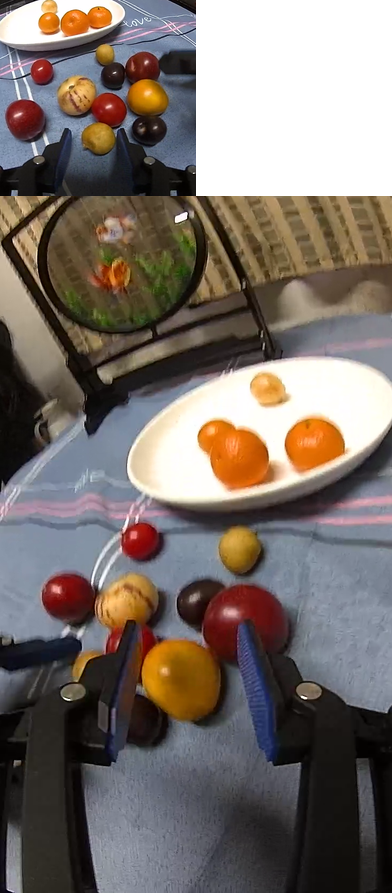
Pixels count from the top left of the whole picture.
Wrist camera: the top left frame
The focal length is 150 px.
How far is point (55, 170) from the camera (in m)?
0.073
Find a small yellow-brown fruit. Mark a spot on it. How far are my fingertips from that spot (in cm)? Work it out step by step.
Where the fingertips would meet: pixel (93, 132), depth ≈ 13.1 cm
Small yellow-brown fruit: pixel (98, 138), depth ≈ 11.4 cm
Ahead = object depth - fingertip depth = 11.4 - 13.1 = -1.7 cm
Right of the fingertips ≈ 0.4 cm
Down from the fingertips ≈ 0.0 cm
Straight-line distance = √(ahead² + right² + down²) = √((-1.7)² + 0.4² + 0.0²) = 1.7 cm
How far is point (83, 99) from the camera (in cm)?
13.2
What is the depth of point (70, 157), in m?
0.121
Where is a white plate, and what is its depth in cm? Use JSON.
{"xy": [8, 36], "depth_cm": 23.4}
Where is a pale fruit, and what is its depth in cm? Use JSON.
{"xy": [49, 6], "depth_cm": 28.6}
